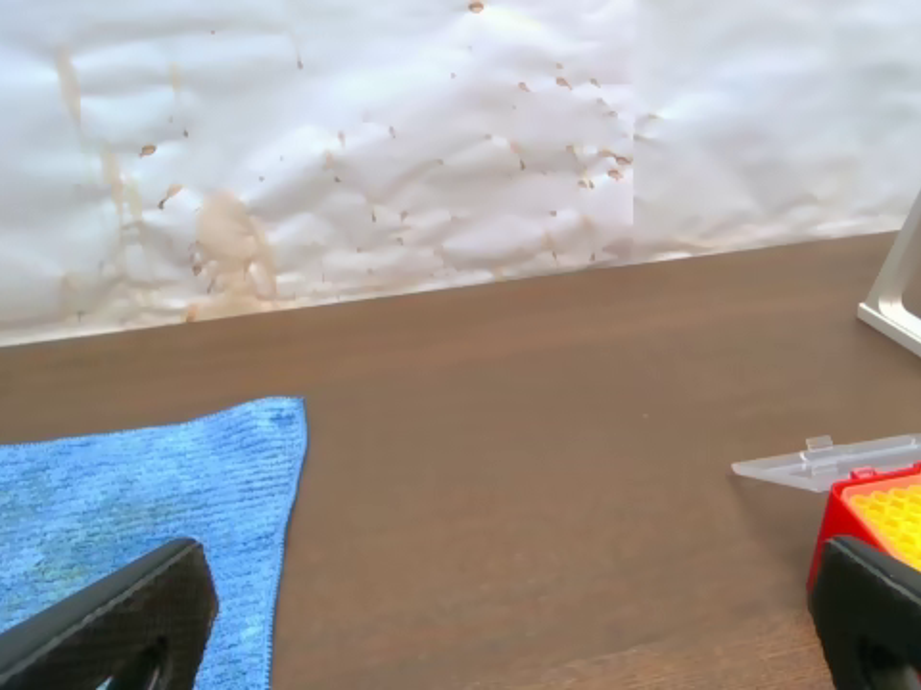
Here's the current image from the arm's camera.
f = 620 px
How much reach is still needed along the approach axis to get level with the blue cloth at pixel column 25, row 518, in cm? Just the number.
18.6
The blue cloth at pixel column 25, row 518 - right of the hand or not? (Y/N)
N
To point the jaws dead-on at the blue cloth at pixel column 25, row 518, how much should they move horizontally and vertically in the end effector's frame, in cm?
left 28.6 and down 17.4
